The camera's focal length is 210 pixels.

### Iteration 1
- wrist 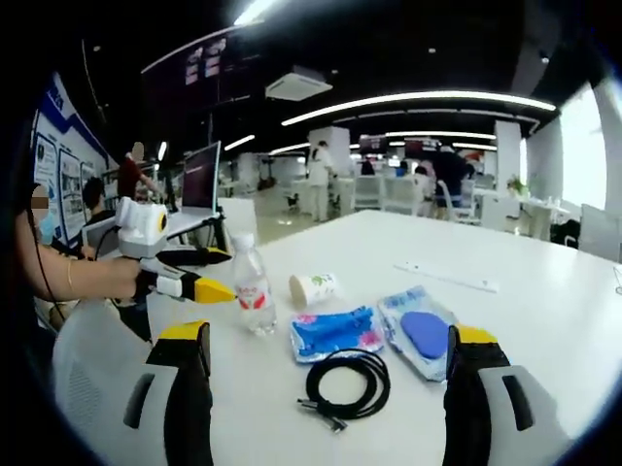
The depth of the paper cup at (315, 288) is 37 centimeters.

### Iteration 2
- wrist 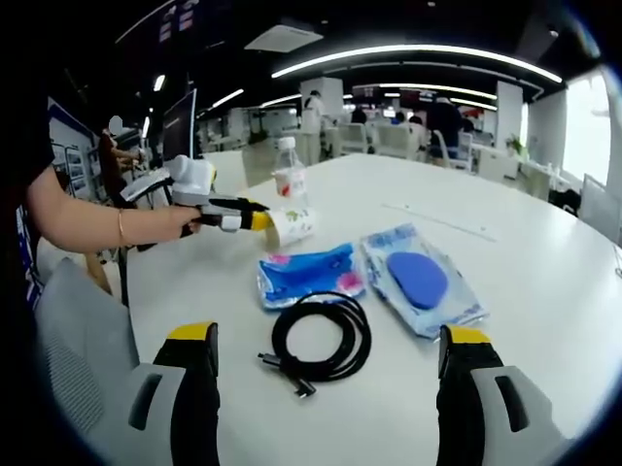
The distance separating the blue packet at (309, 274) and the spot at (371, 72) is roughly 634 centimeters.
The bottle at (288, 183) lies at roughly 38 centimeters from the camera.

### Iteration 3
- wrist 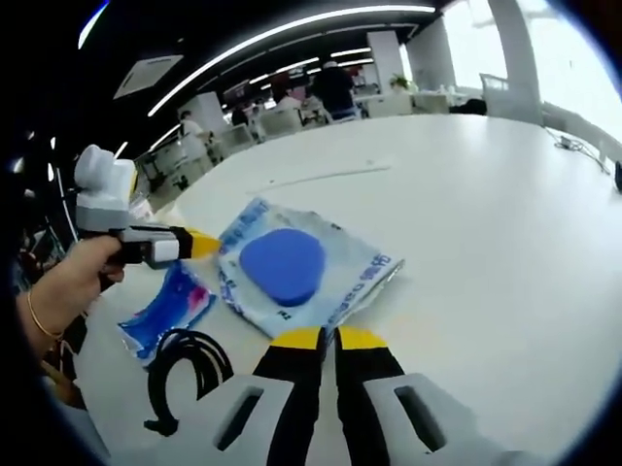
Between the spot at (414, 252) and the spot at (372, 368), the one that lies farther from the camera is the spot at (414, 252).

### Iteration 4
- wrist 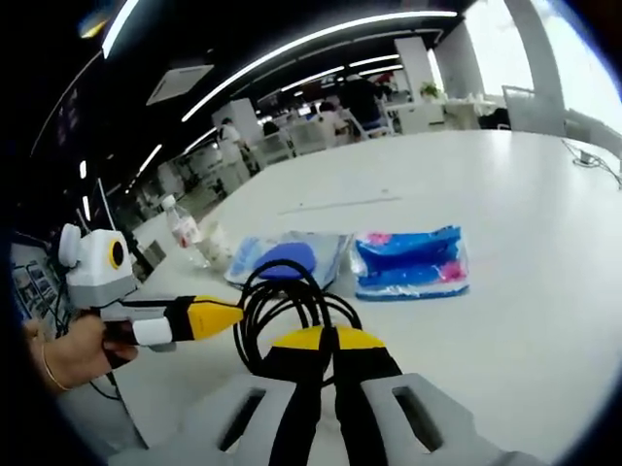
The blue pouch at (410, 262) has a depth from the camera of 22 centimeters.
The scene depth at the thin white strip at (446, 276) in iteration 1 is 45 centimeters.
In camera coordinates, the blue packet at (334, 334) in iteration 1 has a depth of 29 centimeters.
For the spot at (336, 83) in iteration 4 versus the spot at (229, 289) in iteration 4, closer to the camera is the spot at (229, 289) in iteration 4.
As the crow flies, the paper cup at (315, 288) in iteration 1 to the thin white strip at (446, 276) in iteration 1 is 33 centimeters.
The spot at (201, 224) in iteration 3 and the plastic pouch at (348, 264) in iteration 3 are 32 centimeters apart.
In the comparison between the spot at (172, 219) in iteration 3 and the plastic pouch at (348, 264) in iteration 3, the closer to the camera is the plastic pouch at (348, 264) in iteration 3.
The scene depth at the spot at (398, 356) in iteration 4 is 15 centimeters.
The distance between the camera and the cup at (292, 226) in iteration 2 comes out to 34 centimeters.
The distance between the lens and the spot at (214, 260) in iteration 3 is 23 centimeters.
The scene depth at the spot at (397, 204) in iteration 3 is 24 centimeters.
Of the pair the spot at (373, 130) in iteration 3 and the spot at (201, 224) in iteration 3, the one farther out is the spot at (373, 130) in iteration 3.
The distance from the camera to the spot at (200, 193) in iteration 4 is 443 centimeters.
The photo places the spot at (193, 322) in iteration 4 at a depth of 12 centimeters.
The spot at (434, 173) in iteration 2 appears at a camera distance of 73 centimeters.
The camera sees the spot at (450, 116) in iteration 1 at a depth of 406 centimeters.
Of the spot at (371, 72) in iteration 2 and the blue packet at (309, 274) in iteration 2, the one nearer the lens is the blue packet at (309, 274) in iteration 2.
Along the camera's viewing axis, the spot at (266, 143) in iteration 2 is 485 centimeters out.
